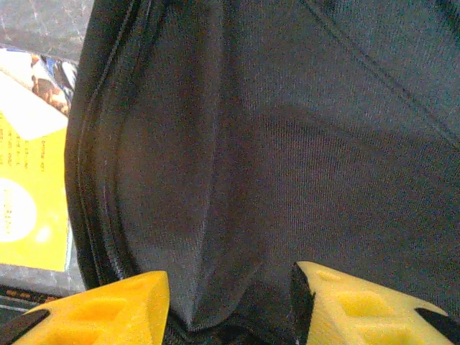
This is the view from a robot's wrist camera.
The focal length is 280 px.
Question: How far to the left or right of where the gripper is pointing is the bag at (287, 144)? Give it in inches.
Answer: Right 1.5 inches

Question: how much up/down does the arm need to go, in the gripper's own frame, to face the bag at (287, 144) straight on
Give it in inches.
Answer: Up 0.4 inches

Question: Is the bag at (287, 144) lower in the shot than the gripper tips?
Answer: No

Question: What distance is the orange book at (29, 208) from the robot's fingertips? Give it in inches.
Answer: 7.3 inches

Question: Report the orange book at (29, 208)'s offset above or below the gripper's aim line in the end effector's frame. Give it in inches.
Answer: Down 1.7 inches

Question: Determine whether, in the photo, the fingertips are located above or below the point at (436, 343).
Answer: Above

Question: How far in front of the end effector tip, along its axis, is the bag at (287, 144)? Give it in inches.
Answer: 4.1 inches

